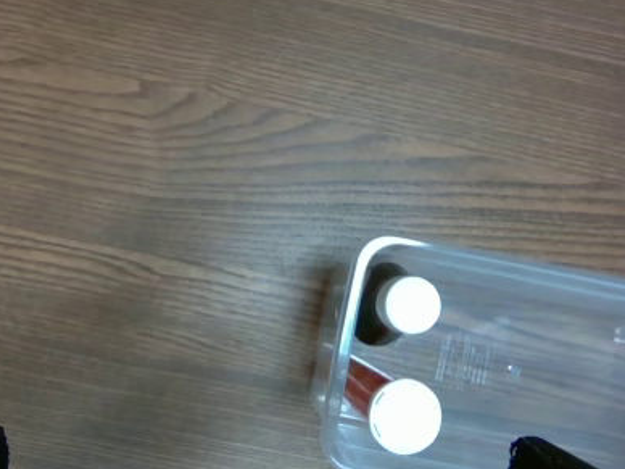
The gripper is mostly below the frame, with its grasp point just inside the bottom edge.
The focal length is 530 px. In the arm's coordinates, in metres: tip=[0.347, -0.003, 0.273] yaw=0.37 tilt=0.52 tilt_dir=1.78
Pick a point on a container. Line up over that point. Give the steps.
Container: pixel (604, 365)
Spot straight below the gripper: (215, 340)
Error right in the image ≈ 0.298 m
Error up in the image ≈ -0.017 m
Image right, in the arm's axes = (cos(yaw), sin(yaw)) = (cos(0.37), sin(0.37)) = (0.932, 0.362)
Image up, in the arm's axes = (-sin(yaw), cos(yaw)) = (-0.362, 0.932)
Move = error right × image right + error up × image up = 0.298 × (0.932, 0.362) + (-0.017) × (-0.362, 0.932) = (0.284, 0.092) m
Goal = tip + move = (0.347, -0.003) + (0.284, 0.092) = (0.631, 0.089) m
Distance to move = √(0.284² + 0.092²) = 0.299 m
Lined up before moving (within 0.02 m)? 0.299 ≥ 0.02, so no
